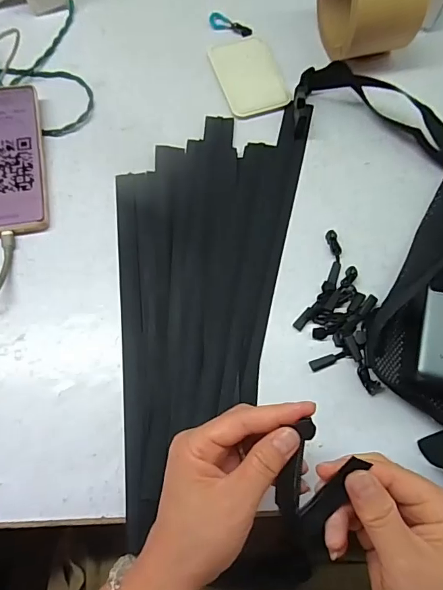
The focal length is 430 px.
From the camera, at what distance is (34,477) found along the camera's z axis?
0.351 metres

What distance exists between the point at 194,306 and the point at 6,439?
0.196 meters

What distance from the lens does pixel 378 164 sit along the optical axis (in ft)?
1.531

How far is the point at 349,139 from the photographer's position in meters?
0.479

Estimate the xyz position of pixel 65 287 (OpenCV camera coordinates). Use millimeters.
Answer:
(-147, -6, 413)

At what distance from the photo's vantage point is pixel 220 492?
250mm

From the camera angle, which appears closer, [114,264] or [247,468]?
[247,468]

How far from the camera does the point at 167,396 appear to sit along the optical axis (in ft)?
1.204

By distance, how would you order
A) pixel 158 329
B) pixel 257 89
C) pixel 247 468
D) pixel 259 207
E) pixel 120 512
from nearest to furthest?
pixel 247 468
pixel 120 512
pixel 158 329
pixel 259 207
pixel 257 89

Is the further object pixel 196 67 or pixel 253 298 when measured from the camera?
pixel 196 67

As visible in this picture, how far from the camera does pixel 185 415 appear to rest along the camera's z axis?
36.3 cm

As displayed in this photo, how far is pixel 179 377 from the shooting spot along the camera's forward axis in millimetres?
374

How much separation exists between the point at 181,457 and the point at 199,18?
50.3 centimetres

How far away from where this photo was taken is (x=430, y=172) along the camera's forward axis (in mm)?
454

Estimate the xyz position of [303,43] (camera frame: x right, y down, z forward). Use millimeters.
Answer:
(94, -288, 520)

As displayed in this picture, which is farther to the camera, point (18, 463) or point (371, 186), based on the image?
point (371, 186)

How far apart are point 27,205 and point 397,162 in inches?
14.93

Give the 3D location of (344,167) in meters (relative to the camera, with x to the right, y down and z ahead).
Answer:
(0.130, -0.133, 0.467)

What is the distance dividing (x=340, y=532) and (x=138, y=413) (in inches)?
7.36

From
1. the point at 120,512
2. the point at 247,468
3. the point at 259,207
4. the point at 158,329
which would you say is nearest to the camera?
the point at 247,468

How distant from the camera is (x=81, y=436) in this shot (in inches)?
14.31

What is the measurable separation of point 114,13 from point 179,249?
12.80 inches

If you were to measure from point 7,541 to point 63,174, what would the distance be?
0.502 m
